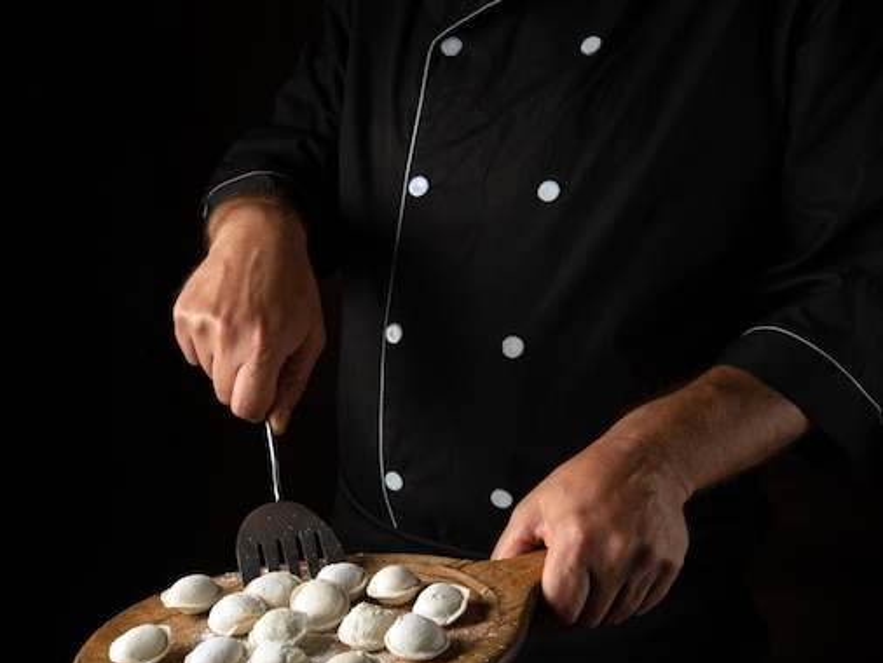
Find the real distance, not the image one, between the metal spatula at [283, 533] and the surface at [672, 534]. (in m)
0.31 meters

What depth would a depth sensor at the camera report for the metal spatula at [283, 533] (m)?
1.40 meters

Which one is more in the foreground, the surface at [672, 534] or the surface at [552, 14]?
the surface at [672, 534]

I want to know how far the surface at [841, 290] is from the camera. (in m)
1.37 meters

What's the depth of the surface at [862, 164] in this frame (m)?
1.38 meters

